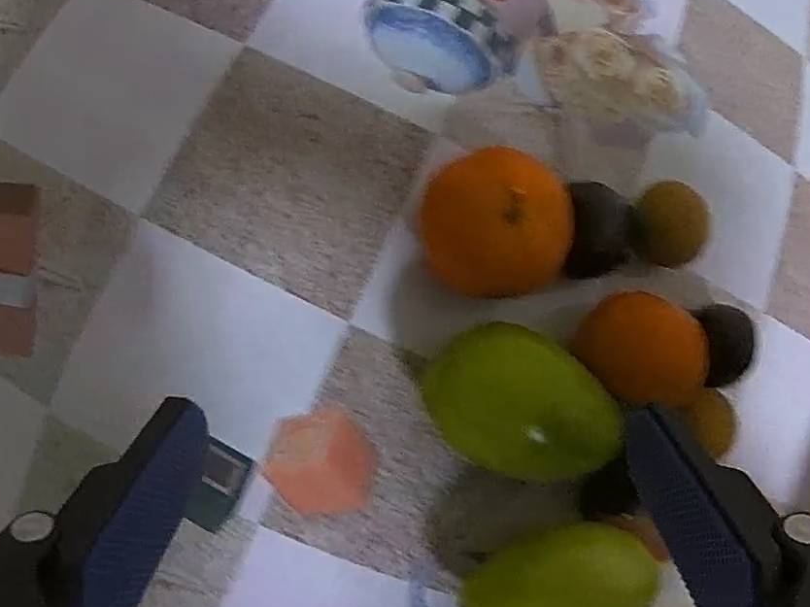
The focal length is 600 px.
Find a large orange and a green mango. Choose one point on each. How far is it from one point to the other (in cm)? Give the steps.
Large orange: pixel (498, 226), depth: about 14.1 cm
Green mango: pixel (568, 590), depth: about 12.5 cm
Gap across the image: about 9.1 cm
Depth gap = 14.1 - 12.5 = 1.6 cm
Straight-line distance = sqrt(gap across the image^2 + depth gap^2) = sqrt(9.1^2 + 1.6^2) = 9.2 cm
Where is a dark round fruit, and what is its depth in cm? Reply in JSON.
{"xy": [730, 332], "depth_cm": 16.0}
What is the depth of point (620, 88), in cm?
19.1
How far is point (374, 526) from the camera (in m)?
0.149
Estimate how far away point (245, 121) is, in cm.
16.6
